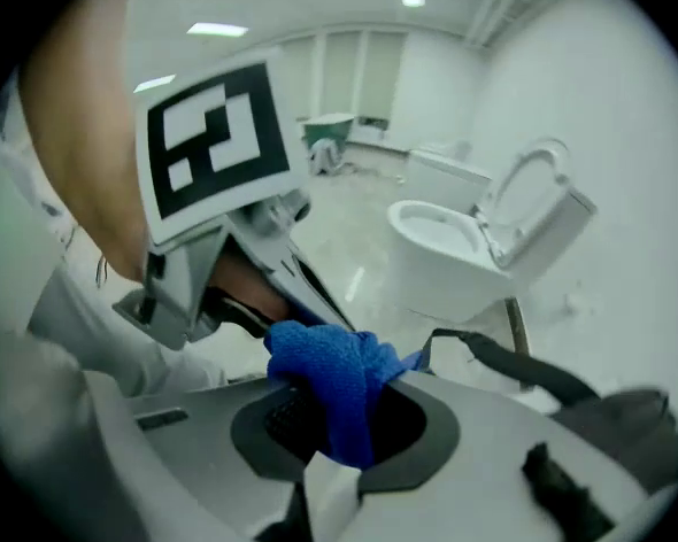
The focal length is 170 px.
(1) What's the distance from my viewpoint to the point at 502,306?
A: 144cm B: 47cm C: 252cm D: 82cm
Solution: D: 82cm
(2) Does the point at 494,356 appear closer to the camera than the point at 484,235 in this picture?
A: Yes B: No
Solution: A: Yes
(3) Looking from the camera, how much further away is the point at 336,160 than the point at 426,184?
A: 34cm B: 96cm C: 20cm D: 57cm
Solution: D: 57cm
